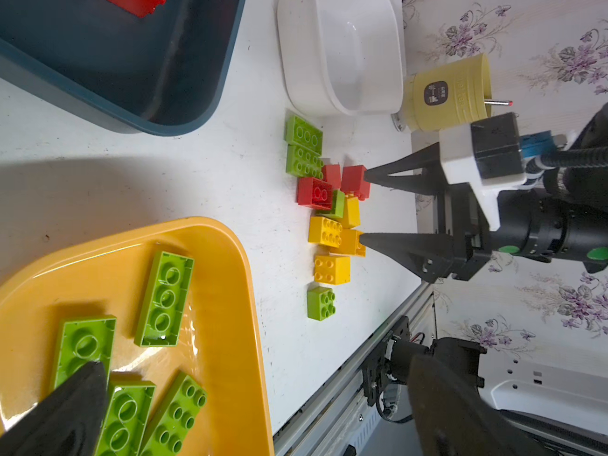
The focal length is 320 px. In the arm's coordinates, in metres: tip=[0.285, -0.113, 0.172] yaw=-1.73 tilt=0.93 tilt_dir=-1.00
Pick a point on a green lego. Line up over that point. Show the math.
Green lego: at (163, 308)
Where the gripper would land: (82, 298)
Gap right in the image ≈ 0.055 m
Gap up in the image ≈ -0.014 m
Image right, in the arm's axes = (cos(yaw), sin(yaw)) = (cos(-1.73), sin(-1.73)) = (-0.159, -0.987)
Image up, in the arm's axes = (-sin(yaw), cos(yaw)) = (0.987, -0.159)
Move = gap right × image right + gap up × image up = 0.055 × (-0.159, -0.987) + (-0.014) × (0.987, -0.159) = (-0.023, -0.052) m
New position = tip + move = (0.285, -0.113) + (-0.023, -0.052) = (0.262, -0.165) m
Length of the move = √((-0.023)² + (-0.052)²) = 0.057 m
Lined up before moving (within 0.02 m)? 0.057 ≥ 0.02, so no
